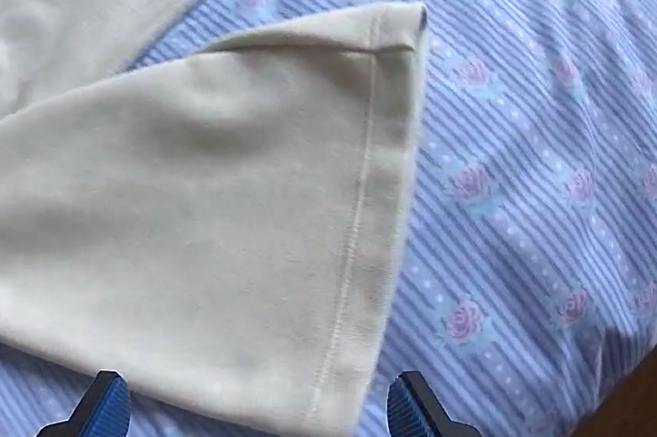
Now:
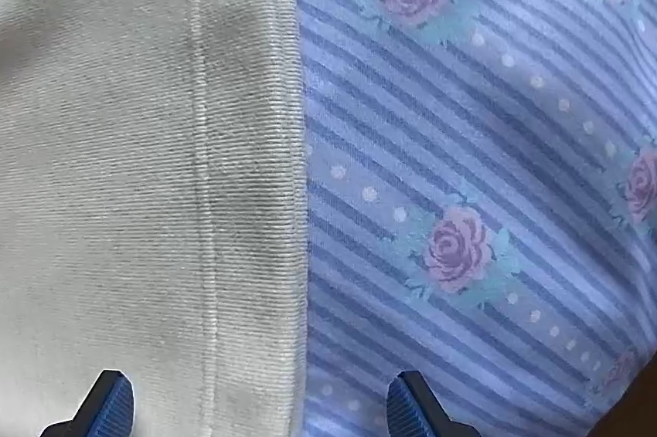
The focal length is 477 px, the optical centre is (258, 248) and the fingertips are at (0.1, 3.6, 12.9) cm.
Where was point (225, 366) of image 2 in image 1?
[338, 355]
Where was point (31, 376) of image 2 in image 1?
[191, 348]
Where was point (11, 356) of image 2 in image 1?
[177, 332]
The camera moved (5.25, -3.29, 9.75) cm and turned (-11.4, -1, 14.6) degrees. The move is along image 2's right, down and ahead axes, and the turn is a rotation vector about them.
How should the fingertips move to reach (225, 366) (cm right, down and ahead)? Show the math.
Same point in image 1: (338, 355)
Lens distortion: small
With the camera's turn undone = (338, 355) rotated by (11.4, 1, -14.6) degrees = (357, 235)
Disparity in x = 357 - 225 = 132 px
Pixels from centre = 357 - 258 = 99 px
Depth = (focal length * move right - pixels from centre * move ahead) / disparity = (477 * 5.25 - 99 * 9.75) / 132 = (2504.25 - 965.25) / 132 = 1539 / 132 = 11.7 cm
Right of the camera = (x - centre x) * depth / focal length = (225 - 258) * 11.7 / 477 = -0.8 cm
Down from the camera = (y - centre y) * depth / focal length = (366 - 248) * 11.7 / 477 = 2.9 cm
From the fingertips = (right, down, depth) - fingertips = (-0.8, 2.9, 11.7) - (0.1, 3.6, 12.9) = (-0.9, -0.7, -1.2) cm
Is that point where the fingertips would close? yes
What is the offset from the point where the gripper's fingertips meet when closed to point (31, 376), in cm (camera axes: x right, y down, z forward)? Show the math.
Same point in image 1: (191, 348)
Lens distortion: too large to triangulate
Depth ≈ 13.8 cm
Right of the camera ≈ -7.4 cm
Down from the camera ≈ 4.2 cm
From the fingertips = (right, down, depth) - fingertips = (-7.4, 4.2, 13.8) - (0.1, 3.6, 12.9) = (-7.5, 0.6, 0.9) cm
Is that point where the fingertips would close? no
